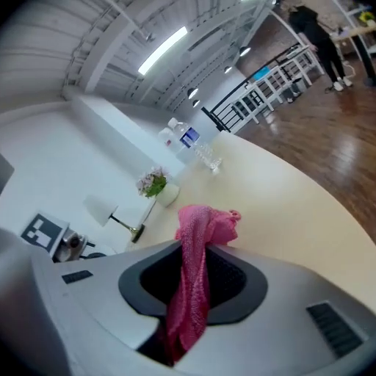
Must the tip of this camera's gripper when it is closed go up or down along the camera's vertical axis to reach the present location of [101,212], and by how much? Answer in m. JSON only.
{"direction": "down", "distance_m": 0.079}

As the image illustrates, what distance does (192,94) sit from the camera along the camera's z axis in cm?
329.9

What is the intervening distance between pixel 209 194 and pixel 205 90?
5782 millimetres

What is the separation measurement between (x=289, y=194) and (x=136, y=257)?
0.186 m

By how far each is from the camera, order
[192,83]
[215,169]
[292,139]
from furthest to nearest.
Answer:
1. [192,83]
2. [292,139]
3. [215,169]

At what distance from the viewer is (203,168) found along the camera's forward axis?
0.487 meters

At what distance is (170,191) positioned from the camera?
51.9 cm

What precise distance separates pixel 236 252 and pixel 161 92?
16.016ft

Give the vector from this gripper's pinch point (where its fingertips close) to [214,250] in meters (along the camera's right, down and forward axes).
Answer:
(0.020, 0.000, -0.026)

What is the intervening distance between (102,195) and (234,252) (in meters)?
1.118

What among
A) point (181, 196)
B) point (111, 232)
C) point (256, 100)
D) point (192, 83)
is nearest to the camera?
point (181, 196)

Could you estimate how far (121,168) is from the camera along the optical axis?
46.93 inches

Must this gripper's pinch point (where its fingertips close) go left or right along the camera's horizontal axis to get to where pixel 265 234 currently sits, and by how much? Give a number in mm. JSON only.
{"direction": "right", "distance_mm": 97}

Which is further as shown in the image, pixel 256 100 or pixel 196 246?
pixel 256 100

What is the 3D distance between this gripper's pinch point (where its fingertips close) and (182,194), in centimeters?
37.4

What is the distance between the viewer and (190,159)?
72.53 inches

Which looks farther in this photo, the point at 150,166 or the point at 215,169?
the point at 150,166

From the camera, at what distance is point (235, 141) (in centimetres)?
39.2

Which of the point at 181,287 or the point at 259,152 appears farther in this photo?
the point at 259,152

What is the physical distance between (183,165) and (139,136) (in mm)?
801

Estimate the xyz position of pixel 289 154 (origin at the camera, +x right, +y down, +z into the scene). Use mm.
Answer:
(1160, -393, 941)

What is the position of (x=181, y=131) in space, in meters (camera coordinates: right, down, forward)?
(-0.025, -0.185, 0.336)

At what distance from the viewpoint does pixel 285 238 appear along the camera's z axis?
0.304ft

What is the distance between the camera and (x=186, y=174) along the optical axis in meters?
0.668

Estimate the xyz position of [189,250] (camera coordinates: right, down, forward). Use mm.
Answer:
(0, 55, 90)

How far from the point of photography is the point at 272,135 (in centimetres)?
138.1

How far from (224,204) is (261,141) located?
1.908 meters
